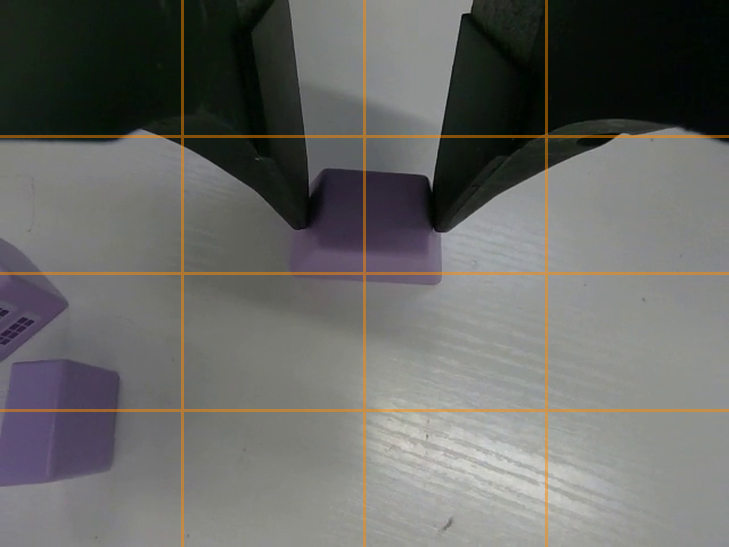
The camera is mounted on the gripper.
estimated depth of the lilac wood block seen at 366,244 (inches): 5.4
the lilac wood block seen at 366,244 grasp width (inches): 1.5
